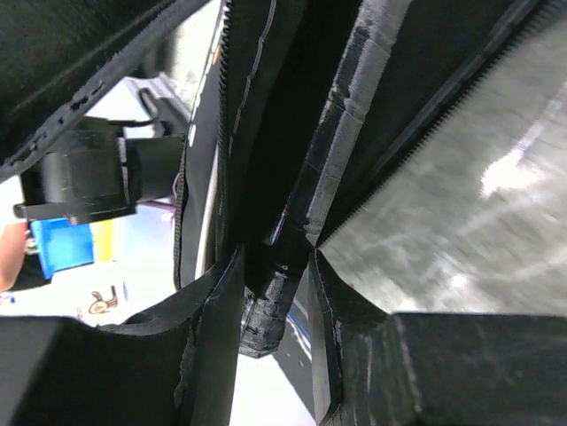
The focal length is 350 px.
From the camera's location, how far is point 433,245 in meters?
0.183

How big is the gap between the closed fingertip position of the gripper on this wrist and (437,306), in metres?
0.098

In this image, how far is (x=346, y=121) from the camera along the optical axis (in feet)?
0.386

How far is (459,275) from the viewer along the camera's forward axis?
17.4 cm

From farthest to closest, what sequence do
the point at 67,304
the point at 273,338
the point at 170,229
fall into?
the point at 67,304
the point at 170,229
the point at 273,338

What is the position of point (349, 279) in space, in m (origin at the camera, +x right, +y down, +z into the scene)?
(0.040, 0.045, 0.234)

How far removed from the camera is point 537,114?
0.139 metres

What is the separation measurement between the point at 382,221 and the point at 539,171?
3.29 inches

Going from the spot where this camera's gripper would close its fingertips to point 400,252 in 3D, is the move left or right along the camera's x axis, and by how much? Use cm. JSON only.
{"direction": "right", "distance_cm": 6.9}

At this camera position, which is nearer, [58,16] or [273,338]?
[58,16]

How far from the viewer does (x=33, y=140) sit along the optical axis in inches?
2.59

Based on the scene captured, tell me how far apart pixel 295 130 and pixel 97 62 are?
73mm

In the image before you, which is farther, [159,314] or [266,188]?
[266,188]

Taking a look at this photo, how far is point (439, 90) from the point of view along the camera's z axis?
16.5cm

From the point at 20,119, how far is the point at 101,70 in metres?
0.019

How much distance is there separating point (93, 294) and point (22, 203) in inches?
19.48

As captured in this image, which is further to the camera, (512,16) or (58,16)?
(512,16)

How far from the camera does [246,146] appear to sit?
127 mm

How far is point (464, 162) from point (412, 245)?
0.053 metres

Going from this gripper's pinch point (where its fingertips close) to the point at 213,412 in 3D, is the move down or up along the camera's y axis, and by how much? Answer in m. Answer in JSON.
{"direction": "down", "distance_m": 0.027}

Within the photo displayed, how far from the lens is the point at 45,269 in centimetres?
77.4

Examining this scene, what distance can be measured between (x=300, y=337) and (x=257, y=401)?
0.430 feet

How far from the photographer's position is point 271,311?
0.462ft

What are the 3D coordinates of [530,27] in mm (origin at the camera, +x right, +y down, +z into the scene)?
(95, -73, 137)

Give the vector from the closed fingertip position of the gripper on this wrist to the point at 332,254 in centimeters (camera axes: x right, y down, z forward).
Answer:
(3.5, 1.1, 9.3)

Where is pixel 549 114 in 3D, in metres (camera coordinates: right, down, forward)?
(0.103, -0.038, 0.136)

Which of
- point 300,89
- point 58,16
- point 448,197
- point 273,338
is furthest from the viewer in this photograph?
point 448,197
